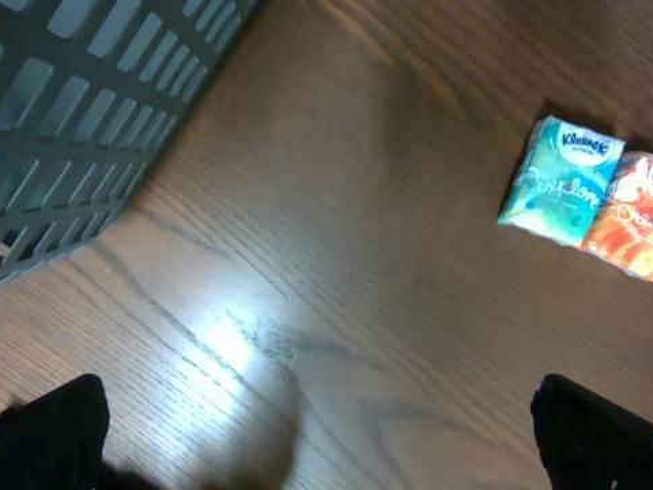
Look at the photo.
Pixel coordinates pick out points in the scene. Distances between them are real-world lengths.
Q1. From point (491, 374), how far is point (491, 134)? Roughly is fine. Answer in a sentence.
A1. Measured point to point, point (491, 374) and point (491, 134) are 176 mm apart.

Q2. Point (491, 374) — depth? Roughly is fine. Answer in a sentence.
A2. The range from the camera to point (491, 374) is 331 mm.

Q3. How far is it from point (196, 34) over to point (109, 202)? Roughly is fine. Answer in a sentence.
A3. The segment joining point (196, 34) and point (109, 202) has a length of 122 mm.

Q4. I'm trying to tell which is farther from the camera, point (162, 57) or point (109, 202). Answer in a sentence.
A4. Ranking point (162, 57) and point (109, 202) by depth, the farther comes out as point (109, 202).

